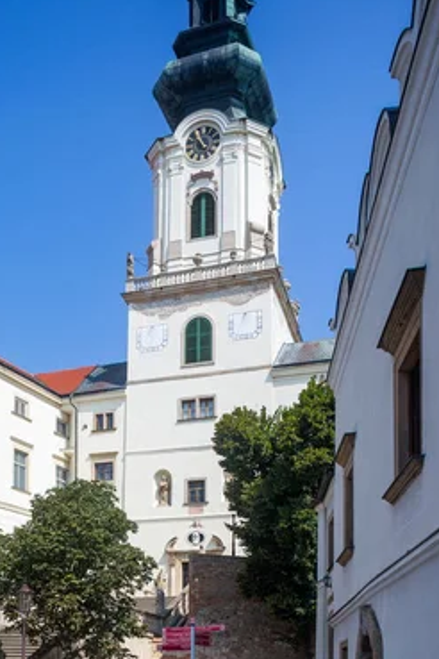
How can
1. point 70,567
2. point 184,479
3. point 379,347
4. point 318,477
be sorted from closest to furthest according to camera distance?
point 379,347, point 70,567, point 318,477, point 184,479

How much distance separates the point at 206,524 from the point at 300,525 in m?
12.4

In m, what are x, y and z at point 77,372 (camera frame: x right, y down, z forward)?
(-8.18, 2.47, 52.62)

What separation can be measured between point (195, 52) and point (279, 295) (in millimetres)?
15580

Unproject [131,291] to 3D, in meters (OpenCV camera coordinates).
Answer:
(-4.42, -1.88, 45.74)

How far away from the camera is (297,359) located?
42.6m

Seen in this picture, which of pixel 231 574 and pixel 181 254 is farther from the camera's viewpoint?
pixel 181 254

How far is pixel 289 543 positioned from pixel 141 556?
7147 millimetres

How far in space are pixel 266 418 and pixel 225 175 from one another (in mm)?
15702

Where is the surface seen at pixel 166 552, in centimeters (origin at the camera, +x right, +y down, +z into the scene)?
(-238, 1008, 4150)

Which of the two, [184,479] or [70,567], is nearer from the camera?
[70,567]

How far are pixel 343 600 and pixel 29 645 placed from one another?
540 inches

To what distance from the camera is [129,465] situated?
43.9 meters

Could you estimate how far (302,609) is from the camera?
29.1m

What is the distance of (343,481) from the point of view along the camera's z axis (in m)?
15.5

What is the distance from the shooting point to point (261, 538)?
30.4 meters

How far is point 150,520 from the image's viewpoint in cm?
4259

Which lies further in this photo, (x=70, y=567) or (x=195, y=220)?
(x=195, y=220)

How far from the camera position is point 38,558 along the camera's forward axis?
22.6 metres

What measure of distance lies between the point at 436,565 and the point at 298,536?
22.4 m

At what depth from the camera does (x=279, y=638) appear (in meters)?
31.1

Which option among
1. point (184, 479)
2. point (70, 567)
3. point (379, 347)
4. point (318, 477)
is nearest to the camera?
point (379, 347)

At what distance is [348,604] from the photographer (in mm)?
14147
